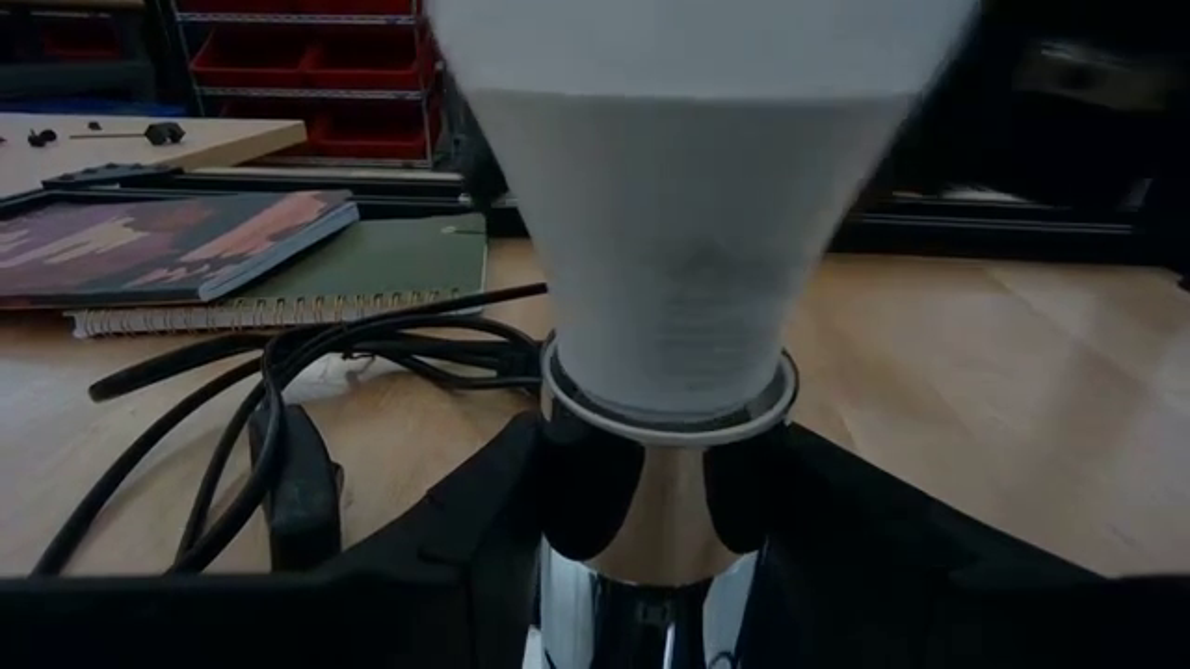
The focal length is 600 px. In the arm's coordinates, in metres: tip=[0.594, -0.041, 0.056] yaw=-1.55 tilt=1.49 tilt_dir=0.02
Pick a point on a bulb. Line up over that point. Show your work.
Bulb: pixel (688, 205)
Where the gripper would land: (635, 652)
Error right in the image ≈ -0.003 m
Error up in the image ≈ -0.033 m (measured parallel to the ground, though from here the point appears above the landing spot)
Image right, in the arm's axes = (cos(yaw), sin(yaw)) = (cos(-1.55), sin(-1.55)) = (0.021, -1.000)
Image up, in the arm's axes = (-sin(yaw), cos(yaw)) = (1.000, 0.021)
Move = error right · image right + error up · image up = -0.003 · (0.021, -1.000) + (-0.033) · (1.000, 0.021) = (-0.033, 0.002) m
Target = tip + move = (0.594, -0.041) + (-0.033, 0.002) = (0.561, -0.039) m
Length of the move = √((-0.033)² + 0.002²) = 0.033 m
Lined up before the move (within 0.02 m)? 0.033 ≥ 0.02, so no
